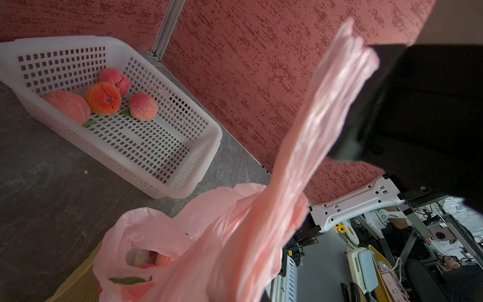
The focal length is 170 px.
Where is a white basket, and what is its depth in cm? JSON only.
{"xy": [160, 152], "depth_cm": 43.8}
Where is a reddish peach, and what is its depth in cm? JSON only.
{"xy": [111, 76], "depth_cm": 40.1}
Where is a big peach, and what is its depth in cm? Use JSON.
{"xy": [103, 96], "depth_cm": 35.9}
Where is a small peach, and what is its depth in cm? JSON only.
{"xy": [143, 107], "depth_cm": 41.6}
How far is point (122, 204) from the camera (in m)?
0.325
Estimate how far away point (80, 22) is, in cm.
42.4
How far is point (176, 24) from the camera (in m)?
0.667
